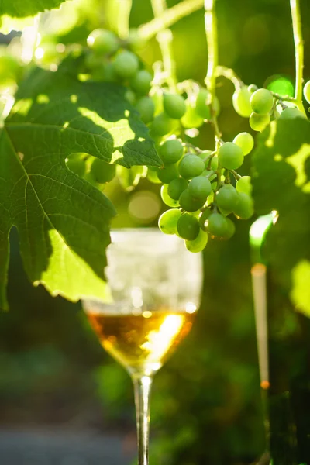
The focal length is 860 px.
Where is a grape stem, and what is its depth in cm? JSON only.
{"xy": [229, 76], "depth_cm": 48.6}
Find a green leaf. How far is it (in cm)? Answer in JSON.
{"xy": [84, 116], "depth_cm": 47.5}
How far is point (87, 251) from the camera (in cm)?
45.7
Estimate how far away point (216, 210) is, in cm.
42.2
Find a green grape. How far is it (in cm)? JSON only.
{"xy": [102, 41], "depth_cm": 51.8}
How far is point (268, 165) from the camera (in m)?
0.381
